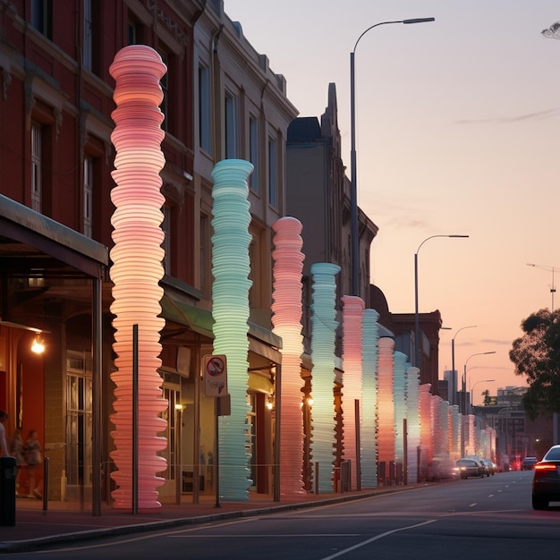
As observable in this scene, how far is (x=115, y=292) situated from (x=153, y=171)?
2.39 m

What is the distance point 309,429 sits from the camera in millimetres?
50938

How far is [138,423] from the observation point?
2431cm

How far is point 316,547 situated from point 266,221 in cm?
3054

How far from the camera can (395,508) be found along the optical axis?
2817cm

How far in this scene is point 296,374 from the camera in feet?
118

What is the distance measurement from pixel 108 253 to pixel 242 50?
53.6 feet

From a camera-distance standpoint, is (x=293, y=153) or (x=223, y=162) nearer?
(x=223, y=162)

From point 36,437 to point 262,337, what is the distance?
27.4 feet

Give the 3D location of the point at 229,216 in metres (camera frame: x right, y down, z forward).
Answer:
(-1.16, -1.44, 30.95)

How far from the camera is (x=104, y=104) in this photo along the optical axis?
101ft

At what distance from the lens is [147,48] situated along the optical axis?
1006 inches

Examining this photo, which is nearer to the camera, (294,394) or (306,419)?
(294,394)

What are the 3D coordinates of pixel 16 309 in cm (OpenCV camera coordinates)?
(-526, 60, 2700)

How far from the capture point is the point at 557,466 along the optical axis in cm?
2719

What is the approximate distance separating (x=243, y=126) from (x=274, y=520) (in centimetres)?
2200

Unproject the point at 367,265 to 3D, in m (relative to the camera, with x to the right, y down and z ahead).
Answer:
(5.11, -0.86, 79.19)

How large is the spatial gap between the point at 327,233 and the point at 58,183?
1445 inches

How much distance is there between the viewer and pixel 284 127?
166ft

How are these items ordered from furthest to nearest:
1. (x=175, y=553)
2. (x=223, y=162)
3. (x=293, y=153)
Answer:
(x=293, y=153), (x=223, y=162), (x=175, y=553)

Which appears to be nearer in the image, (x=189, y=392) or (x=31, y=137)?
(x=31, y=137)

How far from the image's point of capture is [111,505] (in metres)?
25.9

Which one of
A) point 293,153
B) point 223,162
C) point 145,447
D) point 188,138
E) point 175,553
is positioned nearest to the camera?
point 175,553
